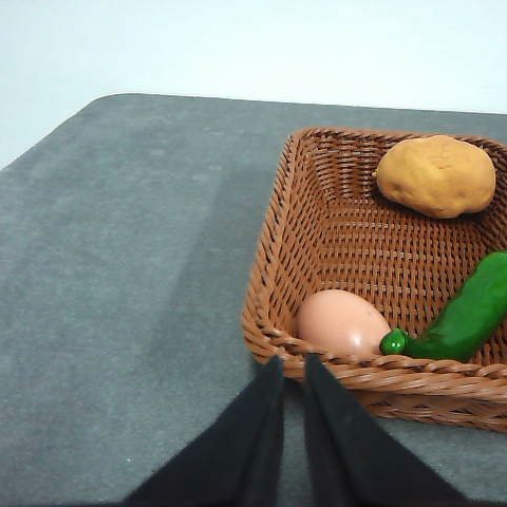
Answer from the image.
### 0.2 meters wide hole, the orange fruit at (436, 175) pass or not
yep

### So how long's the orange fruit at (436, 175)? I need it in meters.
0.093 meters

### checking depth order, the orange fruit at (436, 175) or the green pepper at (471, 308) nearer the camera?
the green pepper

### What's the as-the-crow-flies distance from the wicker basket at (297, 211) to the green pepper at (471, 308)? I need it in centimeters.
13.0 centimeters

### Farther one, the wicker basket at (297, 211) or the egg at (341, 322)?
the wicker basket

